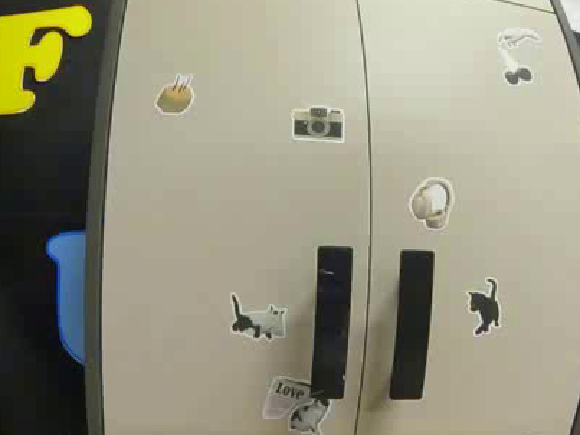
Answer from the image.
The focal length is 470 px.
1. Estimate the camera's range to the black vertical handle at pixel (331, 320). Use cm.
37.2
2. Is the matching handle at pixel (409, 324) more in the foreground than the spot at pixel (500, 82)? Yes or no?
yes
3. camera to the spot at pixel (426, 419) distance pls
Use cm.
39.3
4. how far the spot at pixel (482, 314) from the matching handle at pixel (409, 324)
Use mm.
88
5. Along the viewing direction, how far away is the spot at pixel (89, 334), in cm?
40.7
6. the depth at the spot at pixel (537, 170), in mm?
417
